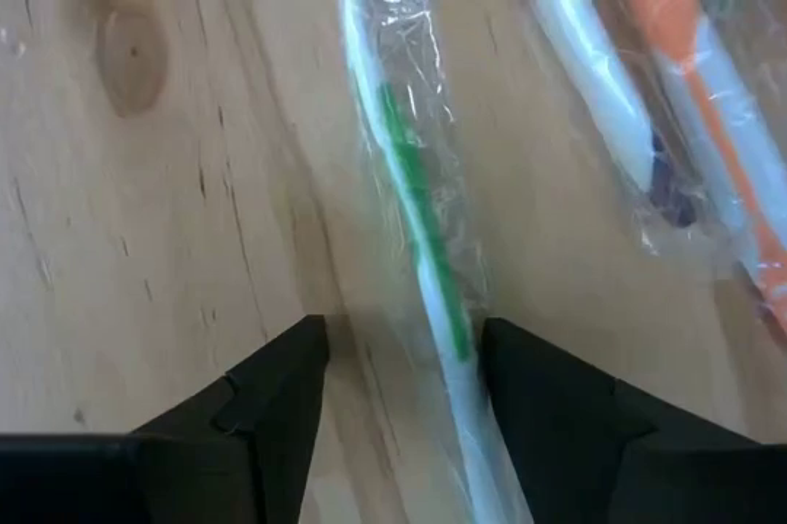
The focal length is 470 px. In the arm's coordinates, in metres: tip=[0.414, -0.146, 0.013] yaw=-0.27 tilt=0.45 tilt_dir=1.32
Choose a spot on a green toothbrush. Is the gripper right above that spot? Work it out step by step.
Green toothbrush: at (420, 249)
Going straight down, the gripper lands at: (405, 348)
Error right in the picture ≈ 0.002 m
Error up in the picture ≈ 0.022 m
Picture right, in the arm's axes = (cos(yaw), sin(yaw)) = (cos(-0.27), sin(-0.27)) = (0.964, -0.267)
Picture up, in the arm's axes = (-sin(yaw), cos(yaw)) = (0.267, 0.964)
Move = error right × picture right + error up × picture up = 0.002 × (0.964, -0.267) + 0.022 × (0.267, 0.964) = (0.008, 0.021) m
New position = tip + move = (0.414, -0.146) + (0.008, 0.021) = (0.422, -0.125) m
Length of the move = √(0.008² + 0.021²) = 0.022 m
Lined up (within 0.02 m)? 0.022 ≥ 0.02, so no
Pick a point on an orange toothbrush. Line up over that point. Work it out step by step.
Orange toothbrush: at (723, 160)
Going straight down, the gripper lands at: (405, 348)
Error right in the picture ≈ 0.071 m
Error up in the picture ≈ 0.041 m
Picture right, in the arm's axes = (cos(yaw), sin(yaw)) = (cos(-0.27), sin(-0.27)) = (0.964, -0.267)
Picture up, in the arm's axes = (-sin(yaw), cos(yaw)) = (0.267, 0.964)
Move = error right × picture right + error up × picture up = 0.071 × (0.964, -0.267) + 0.041 × (0.267, 0.964) = (0.079, 0.021) m
New position = tip + move = (0.414, -0.146) + (0.079, 0.021) = (0.493, -0.125) m
Length of the move = √(0.079² + 0.021²) = 0.082 m
Lined up already (within 0.02 m)? 0.082 ≥ 0.02, so no
